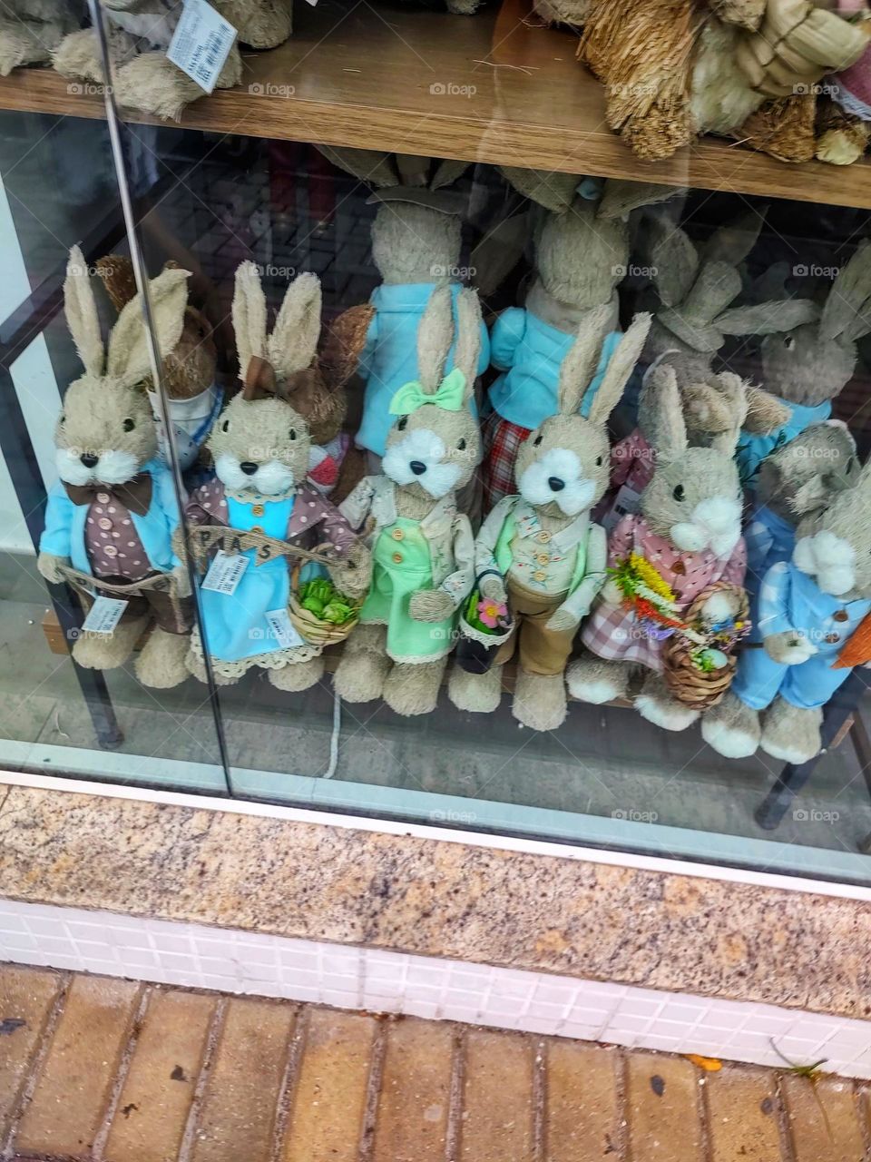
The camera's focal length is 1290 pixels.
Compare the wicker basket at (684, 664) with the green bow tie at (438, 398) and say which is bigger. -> The wicker basket.
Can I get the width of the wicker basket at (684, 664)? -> 2.4 inches.
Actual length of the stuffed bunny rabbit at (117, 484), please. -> 13.8 inches.
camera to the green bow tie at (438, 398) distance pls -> 39.3 inches.
